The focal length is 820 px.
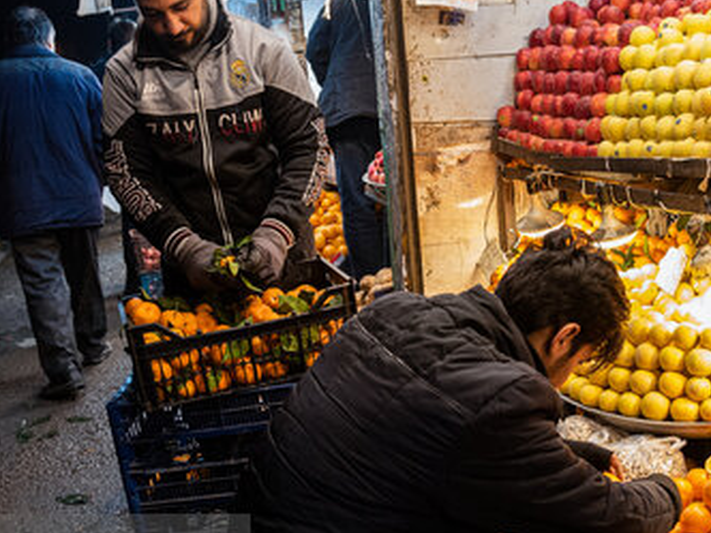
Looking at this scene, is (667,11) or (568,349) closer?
(568,349)

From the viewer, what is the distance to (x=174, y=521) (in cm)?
314

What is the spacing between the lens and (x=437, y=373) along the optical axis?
78.1 inches

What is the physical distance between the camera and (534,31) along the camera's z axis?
5.41 m

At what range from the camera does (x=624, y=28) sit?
14.9 feet

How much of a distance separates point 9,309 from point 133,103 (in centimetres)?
617

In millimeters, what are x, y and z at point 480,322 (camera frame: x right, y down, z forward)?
(333, 148, 2144)

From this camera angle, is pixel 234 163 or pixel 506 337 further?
pixel 234 163

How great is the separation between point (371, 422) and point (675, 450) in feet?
6.17

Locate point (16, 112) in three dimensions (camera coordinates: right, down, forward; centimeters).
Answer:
(-234, -106, 606)

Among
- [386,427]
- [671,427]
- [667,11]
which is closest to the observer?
[386,427]

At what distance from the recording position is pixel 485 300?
2212mm

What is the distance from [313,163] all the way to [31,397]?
384cm

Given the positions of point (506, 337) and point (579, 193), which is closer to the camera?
point (506, 337)

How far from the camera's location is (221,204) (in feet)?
12.6

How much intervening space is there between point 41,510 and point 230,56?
2790 mm

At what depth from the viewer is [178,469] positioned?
3084 millimetres

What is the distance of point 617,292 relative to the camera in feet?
7.46

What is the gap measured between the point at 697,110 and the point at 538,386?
7.72ft

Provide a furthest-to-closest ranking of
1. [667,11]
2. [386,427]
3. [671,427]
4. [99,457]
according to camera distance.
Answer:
[99,457]
[667,11]
[671,427]
[386,427]

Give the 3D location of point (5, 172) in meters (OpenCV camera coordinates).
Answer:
(-2.44, -0.65, 6.10)

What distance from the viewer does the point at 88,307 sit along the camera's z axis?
22.3 feet

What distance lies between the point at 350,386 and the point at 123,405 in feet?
4.25
